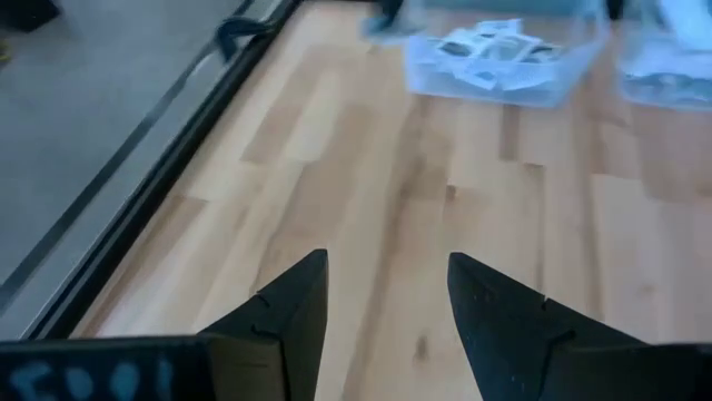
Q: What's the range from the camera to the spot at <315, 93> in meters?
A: Estimated at 0.44 meters.
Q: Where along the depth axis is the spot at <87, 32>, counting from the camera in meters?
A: The depth is 2.23 meters.
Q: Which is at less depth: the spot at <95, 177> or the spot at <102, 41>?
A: The spot at <95, 177> is nearer.
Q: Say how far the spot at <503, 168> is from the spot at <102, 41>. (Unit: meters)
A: Somewhere around 2.66 meters.
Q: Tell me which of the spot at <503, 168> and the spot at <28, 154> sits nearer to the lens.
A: That's the spot at <503, 168>.
